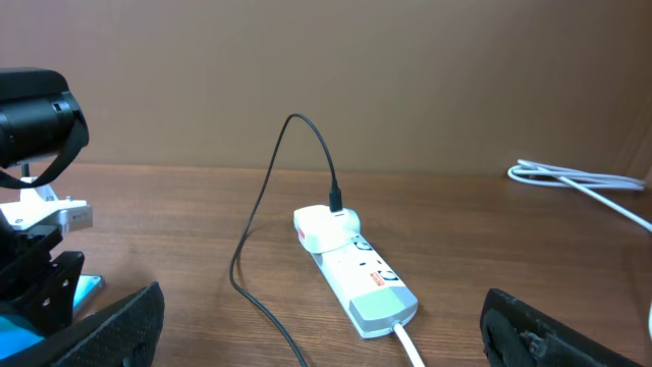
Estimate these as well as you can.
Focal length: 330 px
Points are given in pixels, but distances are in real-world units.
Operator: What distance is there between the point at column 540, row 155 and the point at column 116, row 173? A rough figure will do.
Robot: around 0.81 meters
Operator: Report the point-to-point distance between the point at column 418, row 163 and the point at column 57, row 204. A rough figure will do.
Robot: around 0.55 meters
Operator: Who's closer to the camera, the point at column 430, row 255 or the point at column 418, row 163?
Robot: the point at column 430, row 255
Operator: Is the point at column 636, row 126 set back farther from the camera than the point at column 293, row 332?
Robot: yes
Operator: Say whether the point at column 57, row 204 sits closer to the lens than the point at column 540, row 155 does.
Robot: yes
